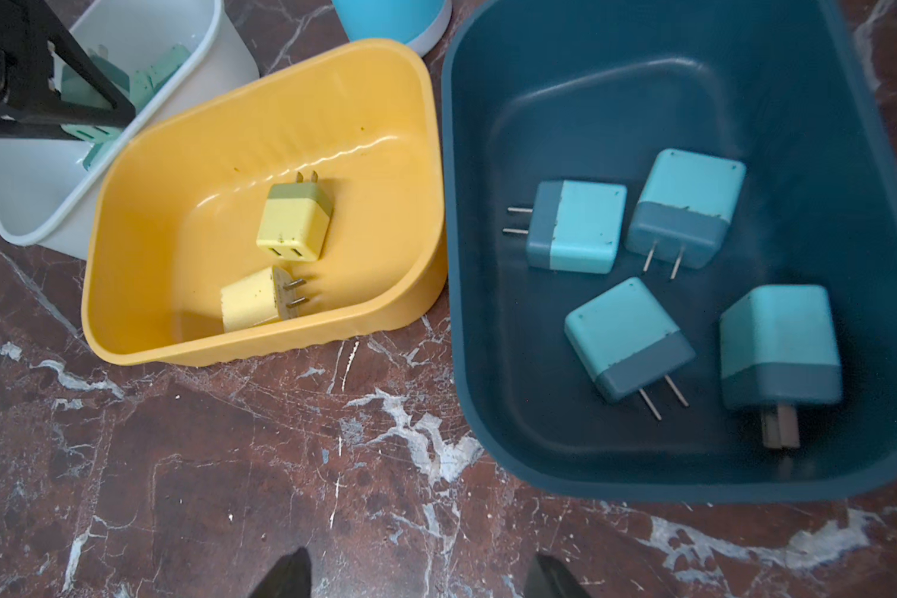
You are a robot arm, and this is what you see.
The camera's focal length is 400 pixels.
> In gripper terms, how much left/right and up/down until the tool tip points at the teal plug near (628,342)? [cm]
Translate 10.0cm to the right and 0.3cm up.
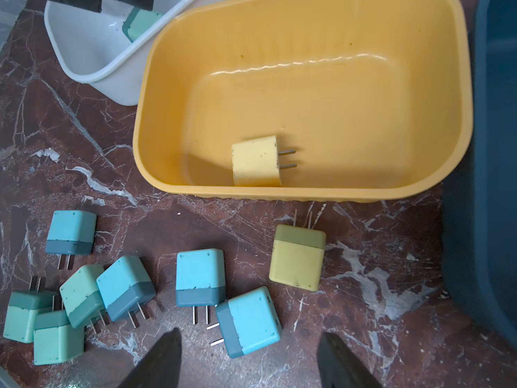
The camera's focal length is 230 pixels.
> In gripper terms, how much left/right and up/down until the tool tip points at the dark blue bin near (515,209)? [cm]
Translate 20.2cm to the right and 0.8cm up.
